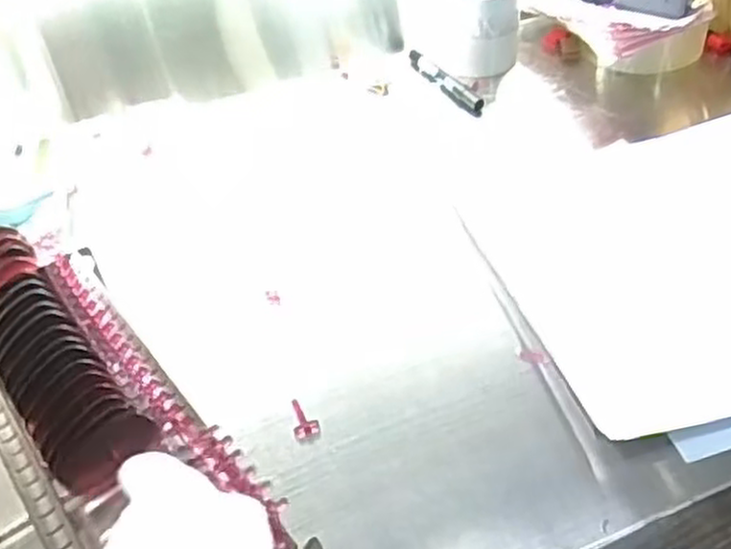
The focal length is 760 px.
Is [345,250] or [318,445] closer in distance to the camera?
[318,445]

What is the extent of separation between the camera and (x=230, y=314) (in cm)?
57.5

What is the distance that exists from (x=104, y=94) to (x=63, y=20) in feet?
0.312

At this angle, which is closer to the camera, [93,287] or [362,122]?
[93,287]

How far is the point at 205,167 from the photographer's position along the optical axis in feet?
2.471

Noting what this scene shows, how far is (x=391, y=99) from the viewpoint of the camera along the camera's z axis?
0.807 metres

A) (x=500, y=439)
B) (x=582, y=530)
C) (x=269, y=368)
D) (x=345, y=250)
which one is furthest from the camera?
(x=345, y=250)

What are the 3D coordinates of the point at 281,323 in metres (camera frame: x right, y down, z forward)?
(-0.063, 0.037, 0.568)

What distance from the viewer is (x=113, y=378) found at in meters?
0.433

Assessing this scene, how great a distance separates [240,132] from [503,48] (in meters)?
0.299

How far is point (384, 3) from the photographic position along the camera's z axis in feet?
3.080

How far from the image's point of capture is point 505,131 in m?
0.802

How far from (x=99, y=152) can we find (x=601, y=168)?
50.5cm

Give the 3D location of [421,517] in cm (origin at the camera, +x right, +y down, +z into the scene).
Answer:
(3.3, 14.4, 45.0)

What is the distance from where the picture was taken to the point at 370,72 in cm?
85.5

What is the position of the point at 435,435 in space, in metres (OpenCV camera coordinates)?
(0.045, 0.103, 0.489)

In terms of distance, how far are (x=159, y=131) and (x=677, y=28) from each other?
53.5 cm

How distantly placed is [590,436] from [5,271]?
39.8cm

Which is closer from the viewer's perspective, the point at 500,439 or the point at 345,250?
the point at 500,439

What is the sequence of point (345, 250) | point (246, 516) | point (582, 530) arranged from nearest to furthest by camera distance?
point (246, 516) < point (582, 530) < point (345, 250)

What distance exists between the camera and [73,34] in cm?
82.5

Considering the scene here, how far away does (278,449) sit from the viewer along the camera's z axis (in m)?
0.491

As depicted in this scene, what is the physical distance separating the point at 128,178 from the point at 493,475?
18.25 inches
